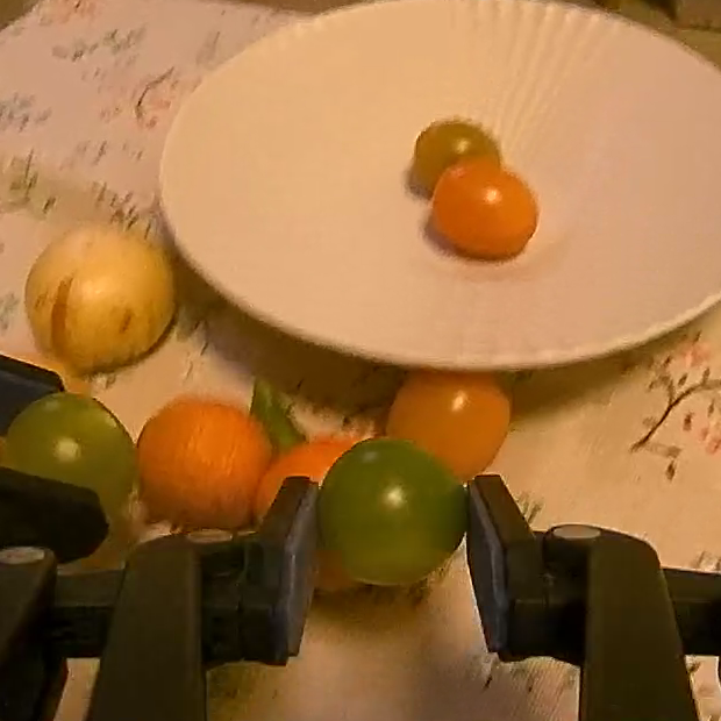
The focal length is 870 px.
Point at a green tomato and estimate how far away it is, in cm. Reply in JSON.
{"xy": [394, 513], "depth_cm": 14.5}
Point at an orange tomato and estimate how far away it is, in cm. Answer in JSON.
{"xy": [485, 208], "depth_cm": 28.1}
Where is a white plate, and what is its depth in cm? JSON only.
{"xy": [645, 156], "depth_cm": 30.8}
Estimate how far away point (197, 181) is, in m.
0.282
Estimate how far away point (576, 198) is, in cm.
30.9
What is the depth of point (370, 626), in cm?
20.2
